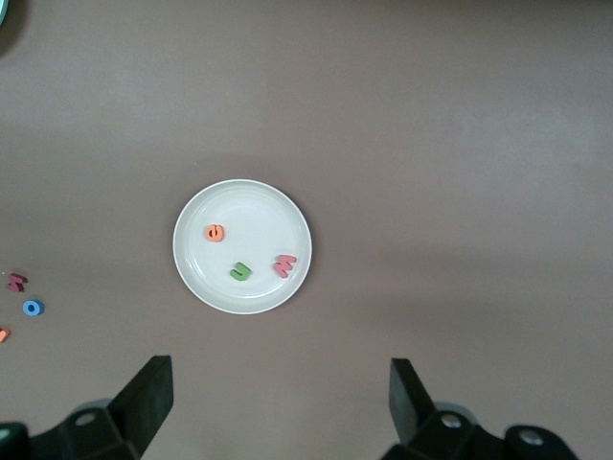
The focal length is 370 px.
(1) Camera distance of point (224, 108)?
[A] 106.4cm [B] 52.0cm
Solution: [B]
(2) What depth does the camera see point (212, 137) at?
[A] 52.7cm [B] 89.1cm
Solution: [A]
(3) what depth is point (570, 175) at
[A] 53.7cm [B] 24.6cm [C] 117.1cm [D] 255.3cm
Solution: [A]
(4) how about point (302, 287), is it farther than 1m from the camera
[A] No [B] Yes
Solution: [A]
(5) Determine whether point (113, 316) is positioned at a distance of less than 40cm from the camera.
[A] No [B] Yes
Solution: [A]
